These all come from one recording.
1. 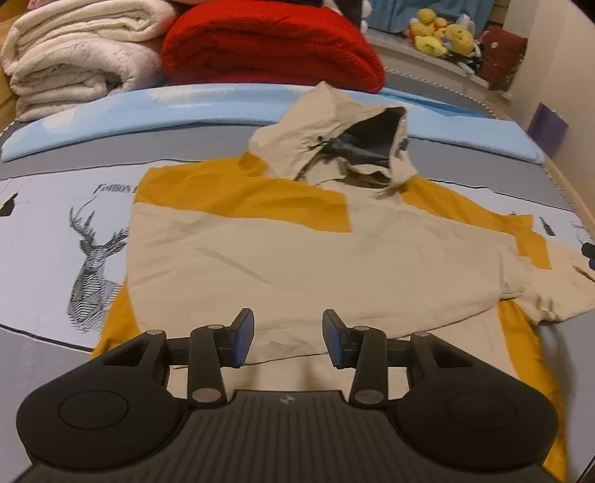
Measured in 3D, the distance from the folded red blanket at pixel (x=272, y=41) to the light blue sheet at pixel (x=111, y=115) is 402 millimeters.
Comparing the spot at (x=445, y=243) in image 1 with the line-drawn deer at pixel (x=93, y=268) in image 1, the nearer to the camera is the line-drawn deer at pixel (x=93, y=268) in image 1.
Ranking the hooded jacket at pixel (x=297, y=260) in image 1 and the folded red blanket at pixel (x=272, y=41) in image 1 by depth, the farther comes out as the folded red blanket.
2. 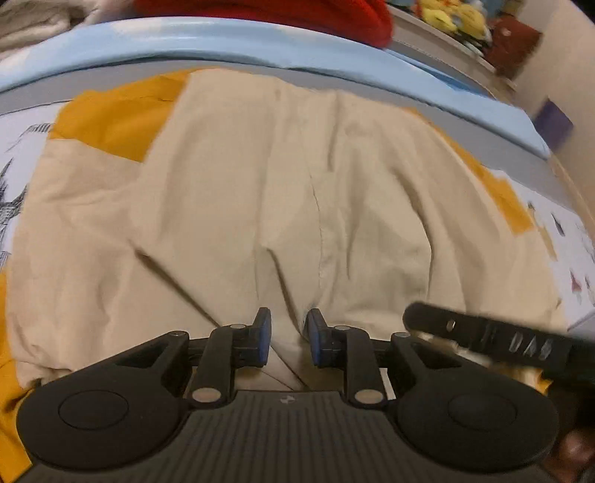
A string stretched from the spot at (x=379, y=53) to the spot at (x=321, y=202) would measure 483 millimeters.
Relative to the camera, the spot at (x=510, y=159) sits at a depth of 438 millimeters.
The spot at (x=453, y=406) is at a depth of 49 millimeters.
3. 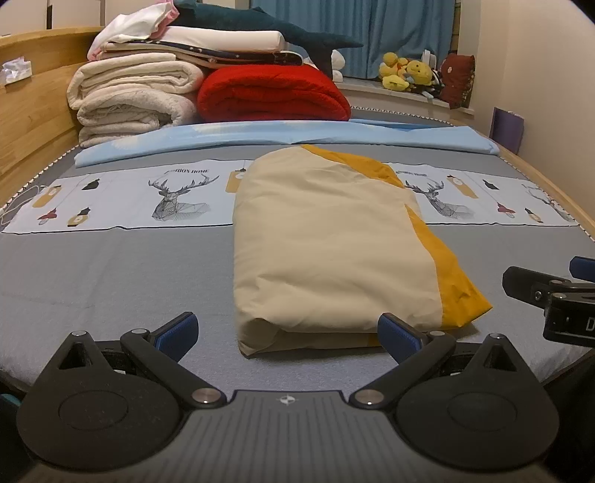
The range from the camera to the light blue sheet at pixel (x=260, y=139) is 872 millimeters.
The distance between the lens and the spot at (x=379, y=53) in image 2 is 440 millimeters.
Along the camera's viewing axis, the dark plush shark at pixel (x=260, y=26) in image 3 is 881 millimeters out.
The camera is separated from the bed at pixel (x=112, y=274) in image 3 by 387 millimeters.
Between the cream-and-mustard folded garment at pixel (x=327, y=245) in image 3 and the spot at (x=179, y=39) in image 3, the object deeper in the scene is the spot at (x=179, y=39) in image 3.
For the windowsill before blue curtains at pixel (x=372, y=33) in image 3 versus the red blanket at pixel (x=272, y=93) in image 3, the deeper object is the windowsill before blue curtains.
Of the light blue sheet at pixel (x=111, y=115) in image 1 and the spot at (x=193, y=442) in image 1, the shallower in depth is the spot at (x=193, y=442) in image 1.
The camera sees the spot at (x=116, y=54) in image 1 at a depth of 433 millimeters.
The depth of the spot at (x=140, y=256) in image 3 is 425 millimeters.
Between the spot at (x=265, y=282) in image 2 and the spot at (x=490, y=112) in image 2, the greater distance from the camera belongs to the spot at (x=490, y=112) in image 2.
